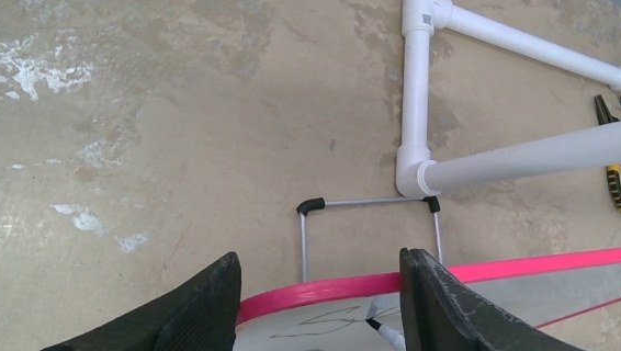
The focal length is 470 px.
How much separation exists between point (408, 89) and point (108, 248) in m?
0.307

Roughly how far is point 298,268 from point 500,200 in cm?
25.4

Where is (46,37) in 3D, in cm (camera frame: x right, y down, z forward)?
(-19.9, -10.4, 37.6)

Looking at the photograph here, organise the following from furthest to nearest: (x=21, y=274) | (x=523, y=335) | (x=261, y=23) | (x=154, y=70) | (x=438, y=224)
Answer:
(x=438, y=224) > (x=261, y=23) > (x=154, y=70) > (x=21, y=274) > (x=523, y=335)

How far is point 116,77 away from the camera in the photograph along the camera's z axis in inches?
15.35

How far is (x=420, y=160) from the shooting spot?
0.447m

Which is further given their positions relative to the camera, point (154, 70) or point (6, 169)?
point (154, 70)

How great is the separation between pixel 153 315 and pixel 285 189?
334 millimetres

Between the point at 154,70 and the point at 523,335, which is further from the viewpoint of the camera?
the point at 154,70

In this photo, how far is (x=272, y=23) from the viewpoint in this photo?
44.6 centimetres

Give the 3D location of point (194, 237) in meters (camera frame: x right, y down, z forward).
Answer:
(-0.094, 0.051, 0.395)

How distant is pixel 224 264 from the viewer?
5.12 inches

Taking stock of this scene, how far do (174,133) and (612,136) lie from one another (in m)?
0.320

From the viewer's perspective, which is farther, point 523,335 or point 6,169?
point 6,169

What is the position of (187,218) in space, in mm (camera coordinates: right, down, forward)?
(-100, 36, 395)

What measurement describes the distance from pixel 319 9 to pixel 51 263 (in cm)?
32.1

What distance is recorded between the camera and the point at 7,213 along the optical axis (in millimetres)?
351

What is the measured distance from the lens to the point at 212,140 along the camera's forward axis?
1.349ft

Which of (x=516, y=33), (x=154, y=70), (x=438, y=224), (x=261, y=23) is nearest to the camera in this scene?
(x=154, y=70)

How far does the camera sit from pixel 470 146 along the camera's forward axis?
515mm

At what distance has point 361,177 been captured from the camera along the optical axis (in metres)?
0.459

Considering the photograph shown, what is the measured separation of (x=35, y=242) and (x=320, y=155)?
0.777 ft

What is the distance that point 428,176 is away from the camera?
0.422 m
